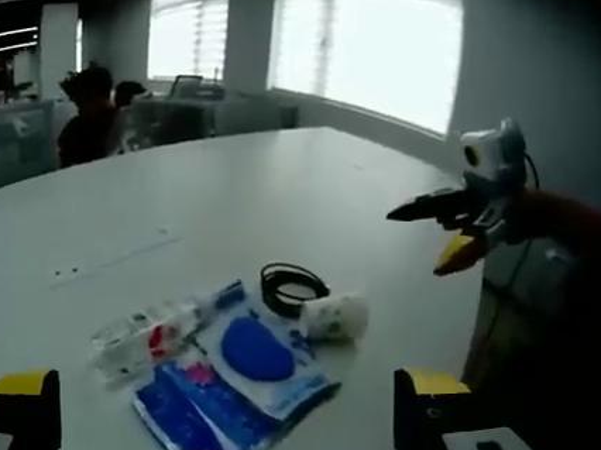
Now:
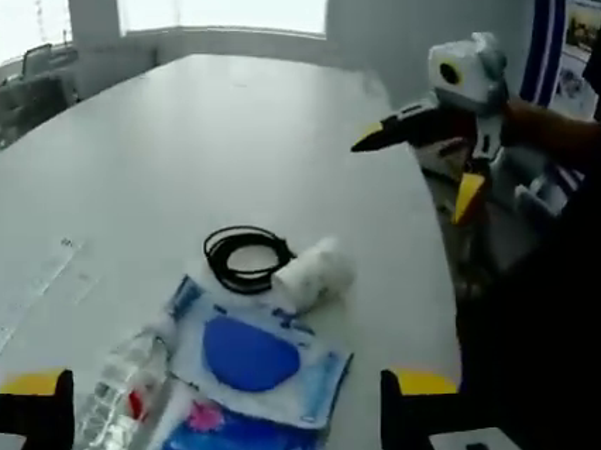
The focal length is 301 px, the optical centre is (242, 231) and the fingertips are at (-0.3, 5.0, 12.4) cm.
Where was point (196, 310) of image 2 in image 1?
[235, 307]
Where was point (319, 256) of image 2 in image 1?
[343, 297]
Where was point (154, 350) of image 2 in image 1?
[190, 312]
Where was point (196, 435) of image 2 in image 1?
[186, 381]
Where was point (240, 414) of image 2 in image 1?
[226, 382]
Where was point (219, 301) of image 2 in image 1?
[255, 308]
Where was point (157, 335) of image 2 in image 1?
[198, 308]
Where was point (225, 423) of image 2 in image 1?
[210, 383]
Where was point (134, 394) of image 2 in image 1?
[159, 328]
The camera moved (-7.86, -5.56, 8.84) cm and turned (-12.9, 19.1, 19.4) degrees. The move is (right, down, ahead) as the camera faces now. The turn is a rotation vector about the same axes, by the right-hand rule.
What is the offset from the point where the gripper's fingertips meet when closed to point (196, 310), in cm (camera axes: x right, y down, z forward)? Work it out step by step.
Same point in image 1: (235, 307)
Lens distortion: small
Corrected for the turn = (235, 307) rotated by (12.9, -19.1, -19.4) degrees = (149, 256)
Parallax in y = 256 − 310 = -54 px
Pixels from centre = 256 − 231 = 25 px
Depth = (focal length × move down − pixels from centre × move ahead) / parallax = (301 × (-5.56) − 25 × 8.84) / (-54) = (-1673.56 − 221) / (-54) = -1894.56 / (-54) = 35.1 cm
Right of the camera ≈ -5.5 cm
Down from the camera ≈ 9.5 cm
Offset = (right, down, depth) − fingertips = (-5.5, 9.5, 35.1) − (-0.3, 5.0, 12.4) = (-5.2, 4.5, 22.7) cm
Between the fingers? no
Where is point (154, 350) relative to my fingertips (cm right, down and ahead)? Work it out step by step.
Same point in image 1: (190, 312)
Lens distortion: too large to triangulate
Depth by eye ≈ 28.3 cm
Right of the camera ≈ -9.0 cm
Down from the camera ≈ 12.2 cm
Offset = (right, down, depth) − fingertips = (-9.0, 12.2, 28.3) − (-0.3, 5.0, 12.4) = (-8.7, 7.2, 15.9) cm
Between the fingers? no
